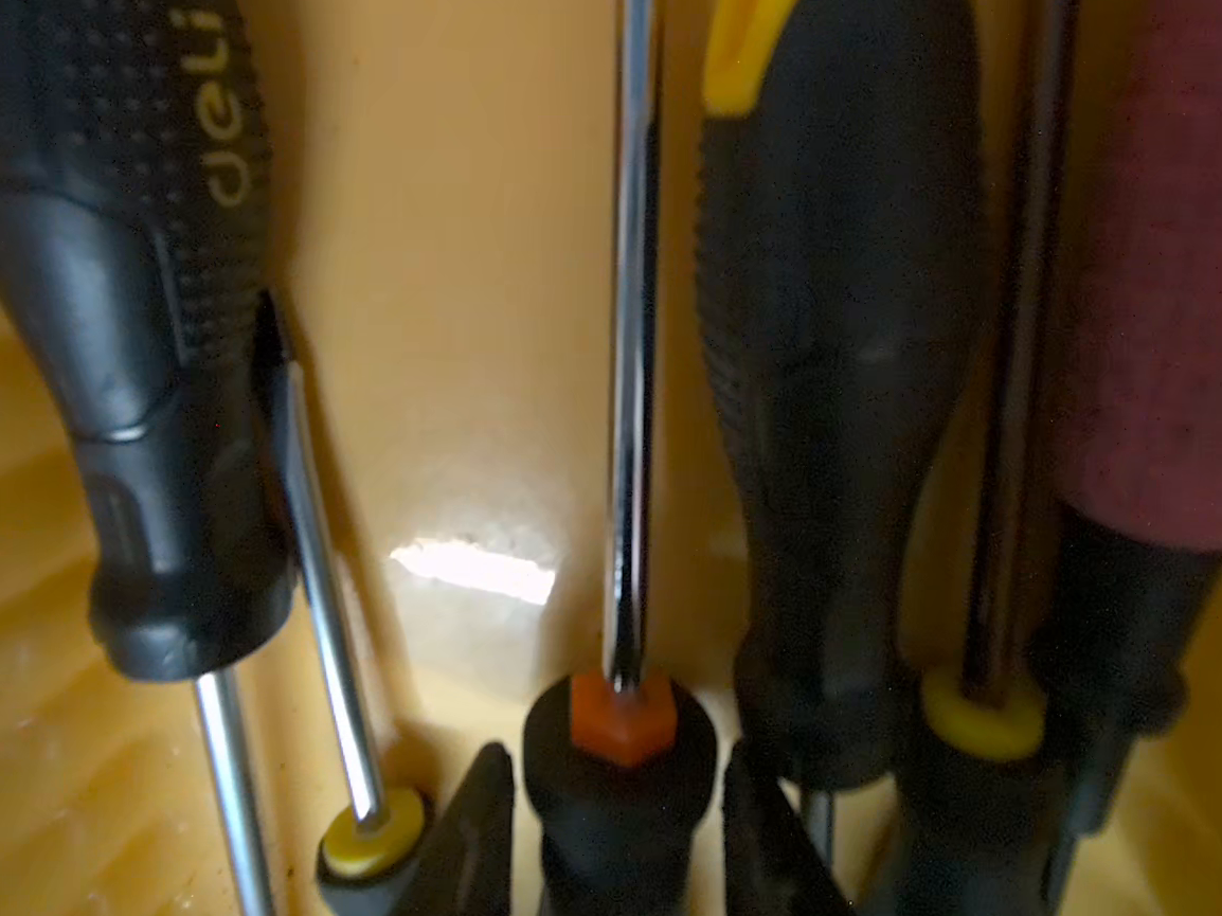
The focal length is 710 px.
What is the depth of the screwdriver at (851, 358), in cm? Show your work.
Physical span ≈ 2.4 cm
Edge pixels: (705, 358), (969, 358)
Apparent span = 969 - 705 = 264 px
Depth = focal length · physical span / apparent span = 710 · 2.4 / 264 = 6.5 cm
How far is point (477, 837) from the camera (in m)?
0.08
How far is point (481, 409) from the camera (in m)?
0.09
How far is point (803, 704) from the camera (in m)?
0.08
